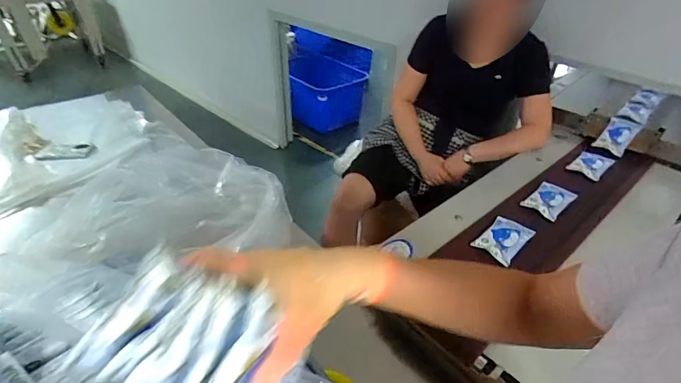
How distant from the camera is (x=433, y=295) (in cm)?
34.8

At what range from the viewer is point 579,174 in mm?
1053

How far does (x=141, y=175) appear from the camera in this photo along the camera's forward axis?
3.372 ft

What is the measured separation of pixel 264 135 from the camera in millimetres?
2843

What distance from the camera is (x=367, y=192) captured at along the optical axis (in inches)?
54.87

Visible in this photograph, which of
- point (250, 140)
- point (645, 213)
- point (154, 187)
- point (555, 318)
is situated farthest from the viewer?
point (250, 140)

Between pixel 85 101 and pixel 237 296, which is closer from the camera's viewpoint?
pixel 237 296

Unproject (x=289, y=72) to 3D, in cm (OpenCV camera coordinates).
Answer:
(-36.8, -85.2, 277.8)

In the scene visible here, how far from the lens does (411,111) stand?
4.728ft

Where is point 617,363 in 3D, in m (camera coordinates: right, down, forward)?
(0.159, 0.099, 0.223)

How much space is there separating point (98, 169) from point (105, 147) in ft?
0.299

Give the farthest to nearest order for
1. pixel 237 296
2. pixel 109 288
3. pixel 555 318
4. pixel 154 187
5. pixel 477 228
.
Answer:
pixel 154 187 > pixel 477 228 > pixel 109 288 > pixel 555 318 > pixel 237 296

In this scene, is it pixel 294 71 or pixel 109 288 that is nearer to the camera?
pixel 109 288

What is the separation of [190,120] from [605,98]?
7.828 ft

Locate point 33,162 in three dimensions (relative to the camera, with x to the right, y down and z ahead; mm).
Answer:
(-918, -87, 1161)

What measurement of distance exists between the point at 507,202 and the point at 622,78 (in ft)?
2.543

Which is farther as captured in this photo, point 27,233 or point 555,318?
point 27,233

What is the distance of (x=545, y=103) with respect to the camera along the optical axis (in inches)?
53.81

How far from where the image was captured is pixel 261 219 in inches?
37.01

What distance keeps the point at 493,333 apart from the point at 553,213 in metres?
0.659

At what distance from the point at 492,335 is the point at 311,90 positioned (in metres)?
2.665

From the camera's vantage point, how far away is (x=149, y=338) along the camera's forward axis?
0.261 m

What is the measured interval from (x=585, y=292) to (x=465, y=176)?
1.048 meters
